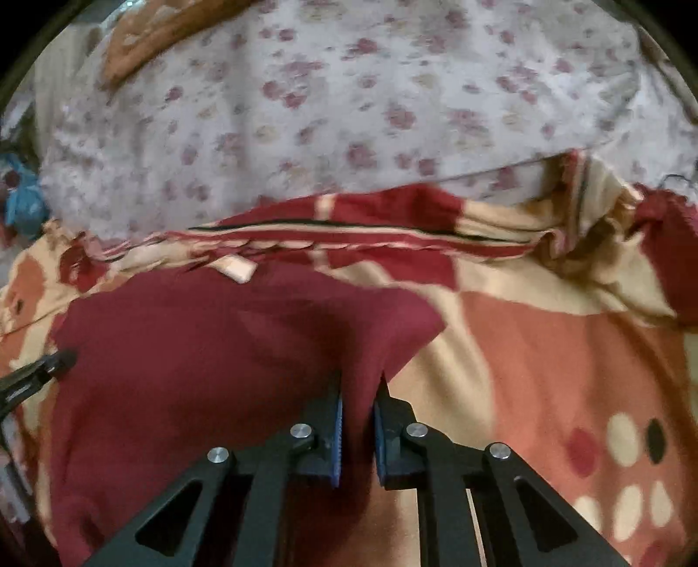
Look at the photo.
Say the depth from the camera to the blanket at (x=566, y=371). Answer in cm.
~14.6 centimetres
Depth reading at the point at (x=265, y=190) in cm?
~26.4 centimetres
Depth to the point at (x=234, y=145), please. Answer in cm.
~24.4 centimetres
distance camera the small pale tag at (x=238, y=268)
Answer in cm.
~23.7 centimetres
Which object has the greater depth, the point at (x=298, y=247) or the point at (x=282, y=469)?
the point at (x=298, y=247)
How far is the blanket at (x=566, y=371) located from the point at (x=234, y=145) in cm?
~38.3 centimetres
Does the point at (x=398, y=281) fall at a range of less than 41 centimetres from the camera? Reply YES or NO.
YES
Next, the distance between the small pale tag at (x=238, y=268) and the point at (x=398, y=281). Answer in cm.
~14.7 centimetres
